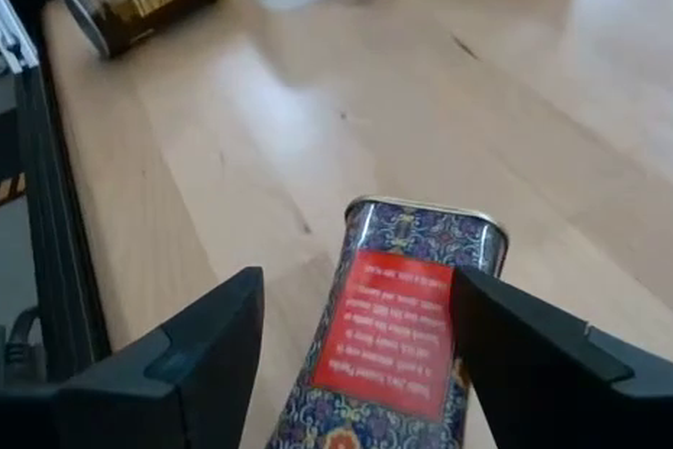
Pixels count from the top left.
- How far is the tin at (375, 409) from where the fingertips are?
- Around 2.6 cm, I'd say.
